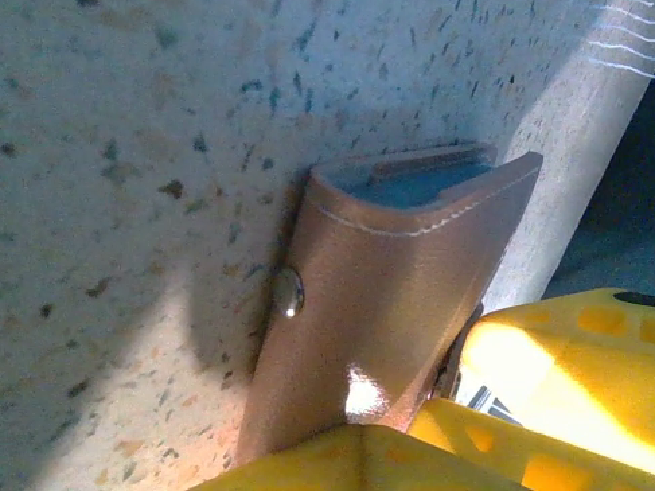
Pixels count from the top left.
Input: Compute the depth of the card holder at [393, 276] in camera coordinates. Measure in cm. Leave out the unit.
Output: 6.8
Input: Estimate the camera's range to the spot at [383, 262]. Measure in cm. Leave out the unit.
Output: 6.6
Input: Would you say the spot at [406, 67] is behind the spot at [522, 229], depth-wise, from the camera's view?
Output: nope
Input: In this image, is the spot at [429, 260] over 16 cm away from the camera?
Output: nope
Input: At what distance from the camera does the spot at [484, 371] appear? Measure in cm. Leave out the unit.
Output: 12.5
Input: I'm trying to figure out if the spot at [166, 447] or the spot at [525, 156] is closer to the camera. Which?
Output: spot at [166, 447]
